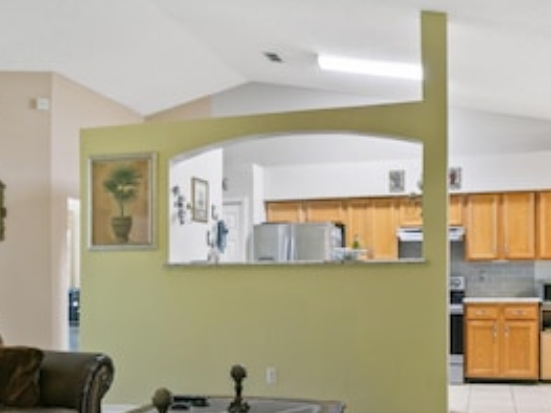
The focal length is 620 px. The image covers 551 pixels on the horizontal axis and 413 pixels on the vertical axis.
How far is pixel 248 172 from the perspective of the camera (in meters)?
8.00

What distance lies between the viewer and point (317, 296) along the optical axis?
479cm

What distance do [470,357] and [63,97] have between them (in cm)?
517

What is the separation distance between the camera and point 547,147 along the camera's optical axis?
6861 mm

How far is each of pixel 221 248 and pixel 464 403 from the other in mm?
2811

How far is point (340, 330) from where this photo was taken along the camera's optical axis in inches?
185

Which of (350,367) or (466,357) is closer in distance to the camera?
(350,367)

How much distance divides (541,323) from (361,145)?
302 cm

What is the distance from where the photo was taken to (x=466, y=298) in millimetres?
6824

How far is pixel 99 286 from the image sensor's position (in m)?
5.46

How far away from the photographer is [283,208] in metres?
7.97

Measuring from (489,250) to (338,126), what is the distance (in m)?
3.03

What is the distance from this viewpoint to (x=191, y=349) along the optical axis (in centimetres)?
513

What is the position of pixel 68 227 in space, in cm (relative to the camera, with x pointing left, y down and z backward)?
(215, 24, -667)

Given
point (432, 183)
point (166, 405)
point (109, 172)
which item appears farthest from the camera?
point (109, 172)

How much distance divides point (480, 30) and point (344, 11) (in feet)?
3.51

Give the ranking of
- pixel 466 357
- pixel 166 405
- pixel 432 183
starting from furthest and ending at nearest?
1. pixel 466 357
2. pixel 432 183
3. pixel 166 405

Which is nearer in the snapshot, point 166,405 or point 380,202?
point 166,405

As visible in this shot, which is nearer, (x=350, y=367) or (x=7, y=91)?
(x=350, y=367)

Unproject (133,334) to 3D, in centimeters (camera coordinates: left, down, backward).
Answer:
(119, 110, -532)

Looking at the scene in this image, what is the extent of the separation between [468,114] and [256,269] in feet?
12.1

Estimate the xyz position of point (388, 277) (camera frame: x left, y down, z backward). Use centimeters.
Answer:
(-87, 55, -461)

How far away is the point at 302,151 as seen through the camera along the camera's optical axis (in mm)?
8001
